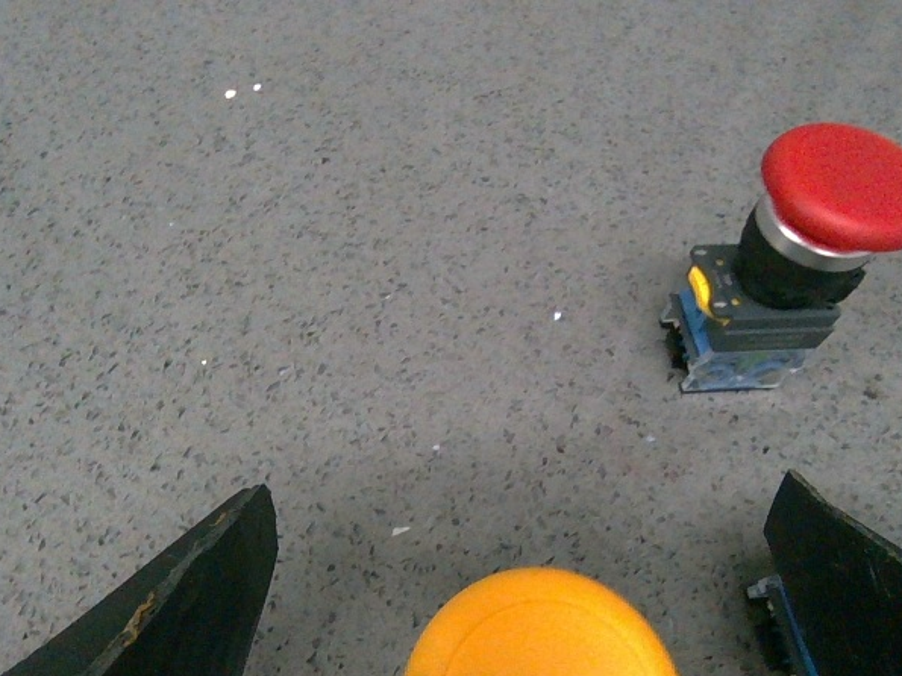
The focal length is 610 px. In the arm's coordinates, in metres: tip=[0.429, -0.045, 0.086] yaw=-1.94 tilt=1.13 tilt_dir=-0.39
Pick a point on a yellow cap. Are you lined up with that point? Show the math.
Yellow cap: at (543, 652)
Spot straight below the gripper: (475, 597)
Error right in the image ≈ 0.002 m
Error up in the image ≈ -0.026 m
Image right, in the arm's axes = (cos(yaw), sin(yaw)) = (cos(-1.94), sin(-1.94)) = (-0.361, -0.933)
Image up, in the arm's axes = (-sin(yaw), cos(yaw)) = (0.933, -0.361)
Move = error right * image right + error up * image up = 0.002 * (-0.361, -0.933) + (-0.026) * (0.933, -0.361) = (-0.025, 0.008) m
Goal = tip + move = (0.429, -0.045) + (-0.025, 0.008) = (0.404, -0.037) m
Length of the move = sqrt((-0.025)^2 + 0.008^2) = 0.026 m
Lined up (within 0.02 m)? 0.026 >= 0.02, so no
